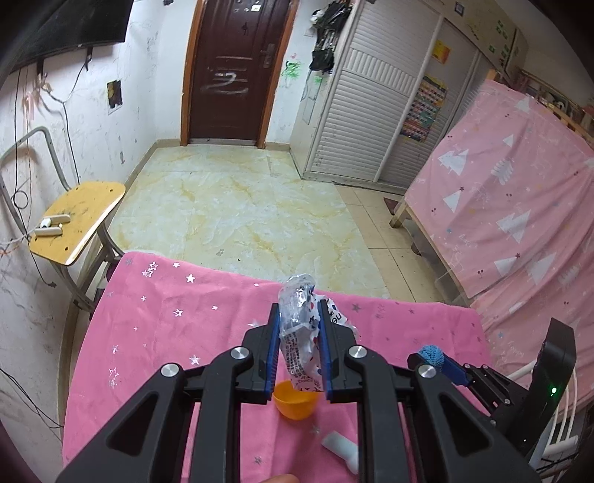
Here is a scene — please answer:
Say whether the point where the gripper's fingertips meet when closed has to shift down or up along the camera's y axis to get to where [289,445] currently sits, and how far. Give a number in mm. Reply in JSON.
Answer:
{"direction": "down", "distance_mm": 142}

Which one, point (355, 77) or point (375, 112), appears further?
point (375, 112)

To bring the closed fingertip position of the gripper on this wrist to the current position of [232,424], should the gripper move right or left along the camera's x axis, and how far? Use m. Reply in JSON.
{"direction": "left", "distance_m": 0.017}

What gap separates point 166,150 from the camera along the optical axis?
6.120 ft

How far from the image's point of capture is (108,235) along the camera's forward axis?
2.453ft

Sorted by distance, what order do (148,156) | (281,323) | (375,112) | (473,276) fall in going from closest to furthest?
(281,323) < (473,276) < (375,112) < (148,156)

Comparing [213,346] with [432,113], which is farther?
[432,113]

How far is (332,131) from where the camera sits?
5.427ft

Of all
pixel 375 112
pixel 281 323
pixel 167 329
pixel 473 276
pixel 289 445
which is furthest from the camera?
pixel 375 112

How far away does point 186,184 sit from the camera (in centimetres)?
157.0

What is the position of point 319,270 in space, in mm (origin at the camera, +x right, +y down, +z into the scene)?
(125, 100, 1329)

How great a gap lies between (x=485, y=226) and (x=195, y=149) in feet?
8.28

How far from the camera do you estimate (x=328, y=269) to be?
1.34 m

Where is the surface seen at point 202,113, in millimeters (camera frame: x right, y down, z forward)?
(-959, -1400, 1828)

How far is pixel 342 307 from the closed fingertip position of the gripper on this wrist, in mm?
155

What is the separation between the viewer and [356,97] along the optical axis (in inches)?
56.89

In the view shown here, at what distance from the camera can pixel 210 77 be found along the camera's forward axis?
1.56 meters

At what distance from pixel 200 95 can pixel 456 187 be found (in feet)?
7.62

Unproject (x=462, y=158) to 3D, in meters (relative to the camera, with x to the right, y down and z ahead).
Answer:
(1.108, -0.640, 1.142)

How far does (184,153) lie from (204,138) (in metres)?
0.31

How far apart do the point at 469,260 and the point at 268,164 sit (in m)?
1.84

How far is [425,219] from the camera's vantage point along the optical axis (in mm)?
1450

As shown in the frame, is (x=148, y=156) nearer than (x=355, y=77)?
No

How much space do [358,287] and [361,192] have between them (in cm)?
113.3

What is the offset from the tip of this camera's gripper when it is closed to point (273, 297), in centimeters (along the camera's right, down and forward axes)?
(-2.9, 1.6, 12.8)

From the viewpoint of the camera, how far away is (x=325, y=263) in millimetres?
1374

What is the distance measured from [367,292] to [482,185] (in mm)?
1027
